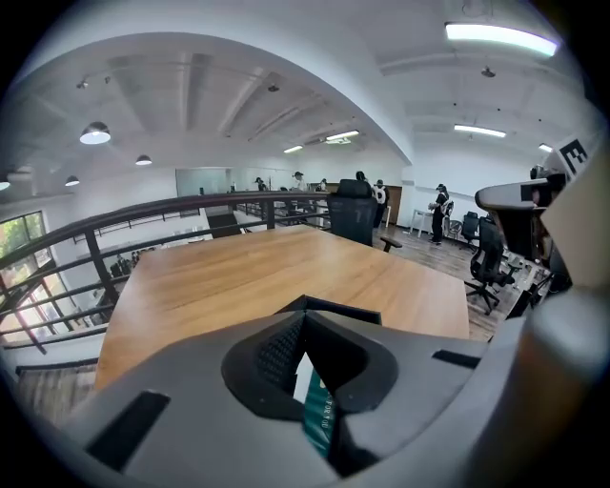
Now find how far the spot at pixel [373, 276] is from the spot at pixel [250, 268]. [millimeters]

415

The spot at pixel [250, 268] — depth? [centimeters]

46.7

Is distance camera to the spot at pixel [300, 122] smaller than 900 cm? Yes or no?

Yes

